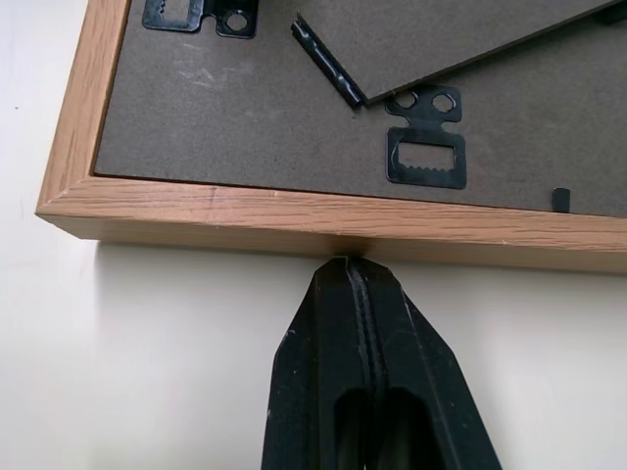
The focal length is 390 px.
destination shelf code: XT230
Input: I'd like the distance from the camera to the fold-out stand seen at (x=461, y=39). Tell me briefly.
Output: Around 10.0 cm.
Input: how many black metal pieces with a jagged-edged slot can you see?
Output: two of them
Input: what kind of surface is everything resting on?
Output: a plain white surface
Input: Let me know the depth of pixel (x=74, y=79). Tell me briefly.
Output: Roughly 8.7 cm.
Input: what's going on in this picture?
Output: a black gripper is right at the edge of a wooden frame that's lying face down, with its grey backing, black metal hangers and fold-out stand showing.
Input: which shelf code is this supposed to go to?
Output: it should go to shelf XT230.
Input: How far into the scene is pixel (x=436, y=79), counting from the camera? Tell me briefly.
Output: 10.0 cm.
